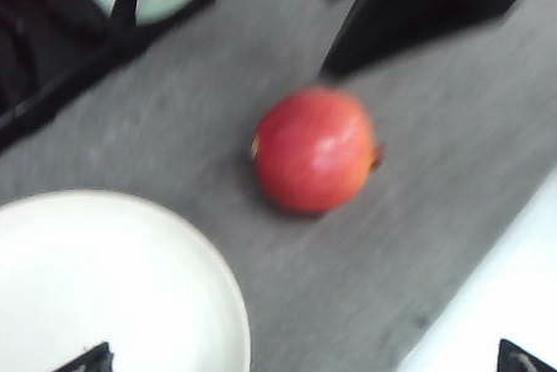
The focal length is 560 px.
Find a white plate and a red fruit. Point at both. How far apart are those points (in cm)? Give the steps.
White plate: pixel (57, 274), depth ~ 35.0 cm
Red fruit: pixel (316, 153), depth ~ 34.8 cm
Difference in the image plane ~ 17.8 cm
Depth difference = 35.0 - 34.8 = 0.2 cm
Total distance = sqrt(difference in the image plane**2 + depth difference**2) = sqrt(17.8**2 + 0.2**2) = 17.8 cm
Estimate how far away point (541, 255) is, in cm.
41.4
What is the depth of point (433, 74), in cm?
48.2
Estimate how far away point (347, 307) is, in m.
0.375
